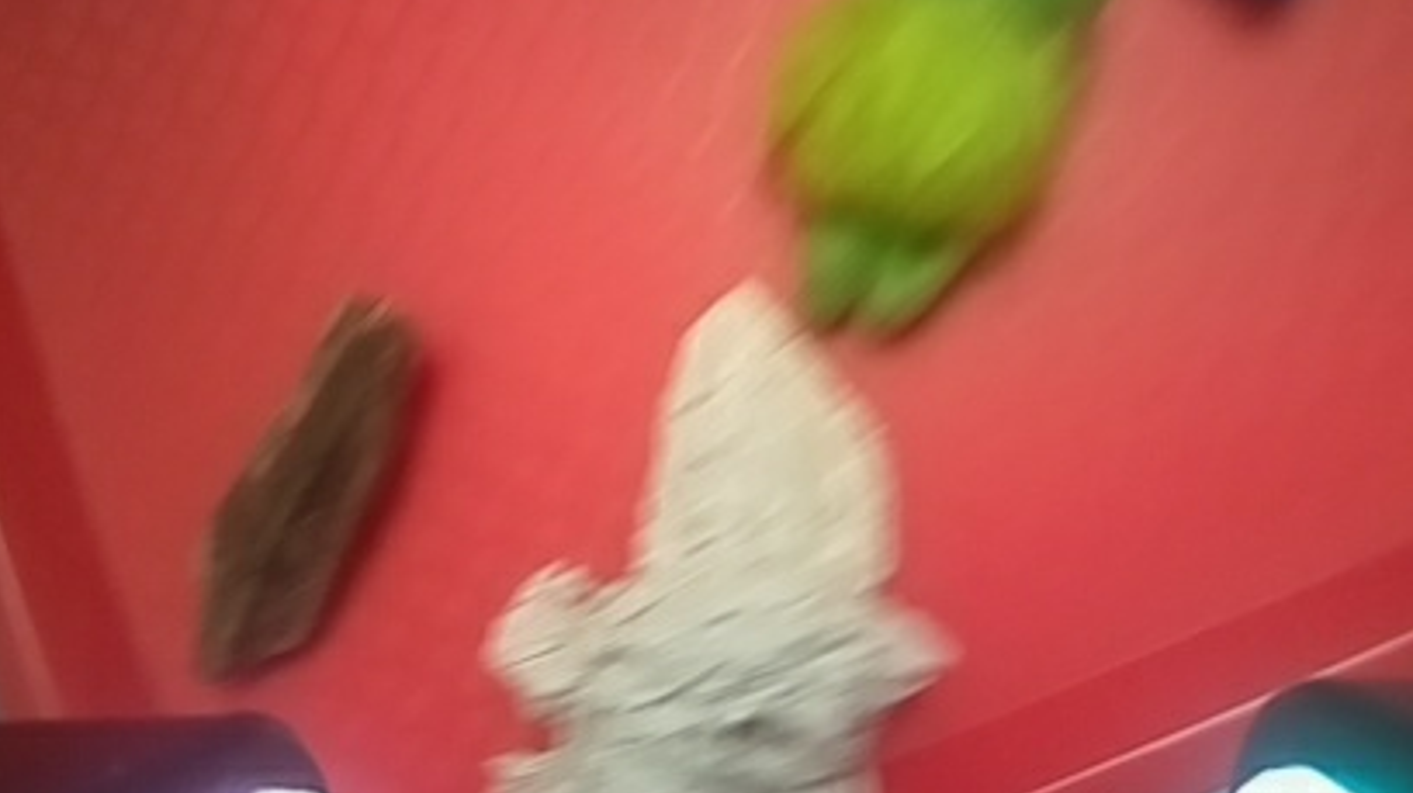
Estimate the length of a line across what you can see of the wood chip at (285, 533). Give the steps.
Real size: about 8.0 cm
Edge pixels: (215, 681), (390, 312)
Size in the image = sqrt((390 - 215)^2 + (681 - 312)^2) = 408 px
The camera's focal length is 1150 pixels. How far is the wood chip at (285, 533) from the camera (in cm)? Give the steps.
Depth = focal length * real size / size in the image = 1150 * 8.0 / 408 = 22.5 cm
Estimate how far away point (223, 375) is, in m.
0.229
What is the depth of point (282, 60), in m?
0.234
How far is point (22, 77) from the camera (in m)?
0.240
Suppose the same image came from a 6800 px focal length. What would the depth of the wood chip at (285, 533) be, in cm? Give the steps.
Depth = focal length * real size / size in the image = 6800 * 8.0 / 408 = 133.3 cm
